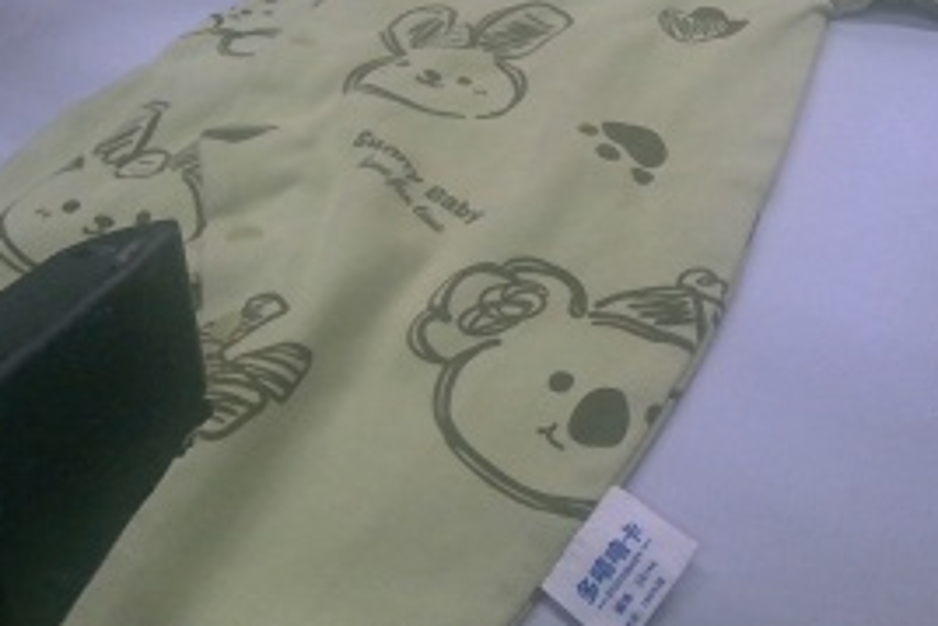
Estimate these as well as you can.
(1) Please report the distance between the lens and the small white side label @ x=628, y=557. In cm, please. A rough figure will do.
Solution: Depth: 15 centimeters.
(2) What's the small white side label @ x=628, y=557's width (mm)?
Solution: I'd put it at 19 millimeters.
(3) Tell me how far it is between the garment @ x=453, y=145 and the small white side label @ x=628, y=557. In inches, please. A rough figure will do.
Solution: I get 6 inches.
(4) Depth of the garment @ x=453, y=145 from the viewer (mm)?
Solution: That's 248 millimeters.
